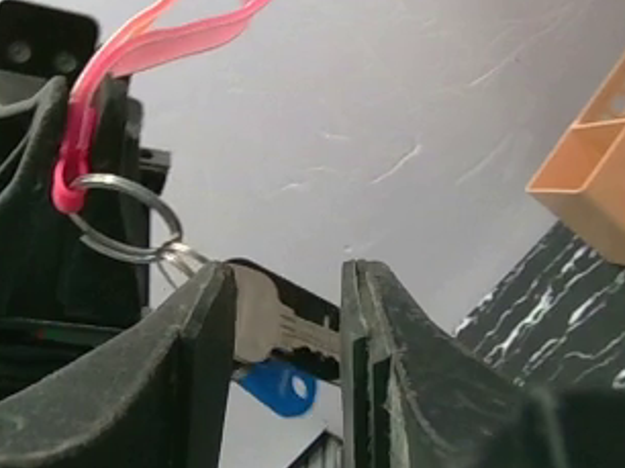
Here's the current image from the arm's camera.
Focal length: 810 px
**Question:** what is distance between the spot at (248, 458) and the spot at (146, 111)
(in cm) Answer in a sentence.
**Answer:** The 3D distance between the spot at (248, 458) and the spot at (146, 111) comes to 38.6 centimetres.

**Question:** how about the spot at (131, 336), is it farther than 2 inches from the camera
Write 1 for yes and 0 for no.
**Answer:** 1

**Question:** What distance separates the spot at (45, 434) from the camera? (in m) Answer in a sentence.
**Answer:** The camera sees the spot at (45, 434) at a depth of 0.069 metres.

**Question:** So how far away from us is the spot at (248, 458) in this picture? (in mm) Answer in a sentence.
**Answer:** The spot at (248, 458) has a depth from the camera of 877 millimetres.

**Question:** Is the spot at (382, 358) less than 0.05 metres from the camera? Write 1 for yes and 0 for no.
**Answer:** 0

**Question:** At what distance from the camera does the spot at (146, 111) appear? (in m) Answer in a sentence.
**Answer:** From the lens, the spot at (146, 111) is about 0.748 metres away.

